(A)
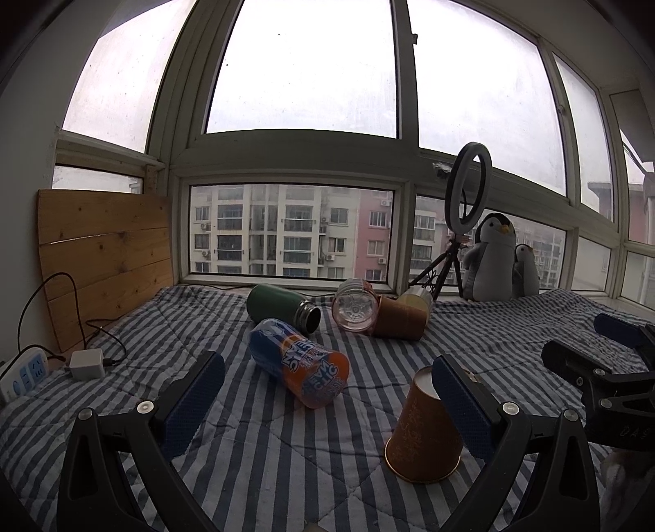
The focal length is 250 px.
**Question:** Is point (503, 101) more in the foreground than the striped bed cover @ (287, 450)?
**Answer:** No

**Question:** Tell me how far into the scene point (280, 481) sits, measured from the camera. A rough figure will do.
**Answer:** Approximately 0.15 m

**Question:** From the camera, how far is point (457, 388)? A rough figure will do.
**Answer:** Approximately 0.08 m

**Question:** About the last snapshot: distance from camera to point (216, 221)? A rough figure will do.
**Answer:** Approximately 0.71 m

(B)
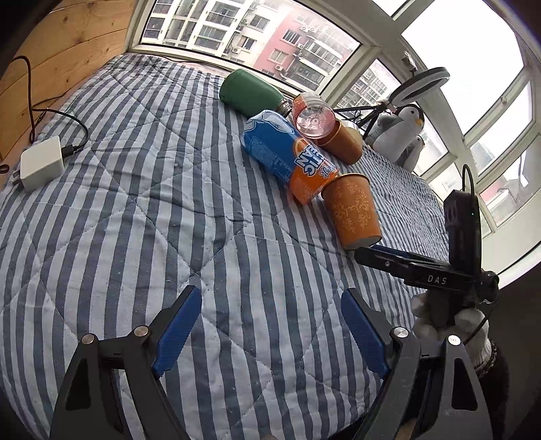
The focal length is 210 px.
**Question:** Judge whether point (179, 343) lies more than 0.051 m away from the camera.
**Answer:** Yes

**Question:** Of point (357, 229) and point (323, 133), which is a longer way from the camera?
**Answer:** Point (323, 133)

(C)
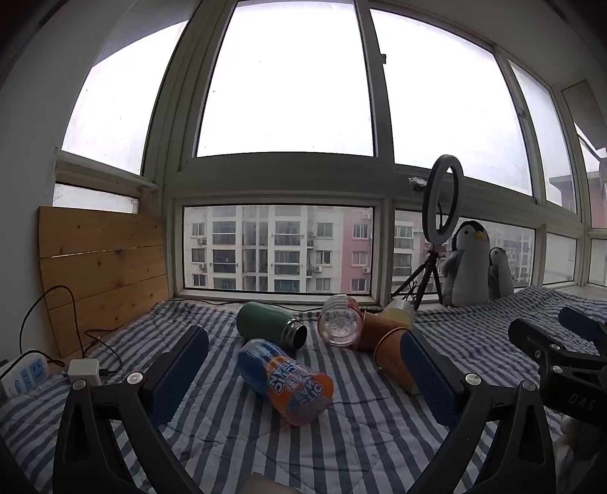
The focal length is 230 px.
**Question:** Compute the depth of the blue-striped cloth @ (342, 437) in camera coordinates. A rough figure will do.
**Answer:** Approximately 0.19 m

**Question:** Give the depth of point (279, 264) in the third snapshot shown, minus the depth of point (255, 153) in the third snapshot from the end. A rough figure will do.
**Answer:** 0.12 m

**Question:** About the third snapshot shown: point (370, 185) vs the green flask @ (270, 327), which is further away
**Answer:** Point (370, 185)

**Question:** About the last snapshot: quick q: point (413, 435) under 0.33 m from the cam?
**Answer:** Yes

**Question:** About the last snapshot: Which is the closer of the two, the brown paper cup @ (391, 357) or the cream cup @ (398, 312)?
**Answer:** The brown paper cup

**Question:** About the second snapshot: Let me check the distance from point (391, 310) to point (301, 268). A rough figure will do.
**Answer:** Approximately 0.17 m

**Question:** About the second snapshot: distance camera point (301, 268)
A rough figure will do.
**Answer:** Approximately 0.21 m

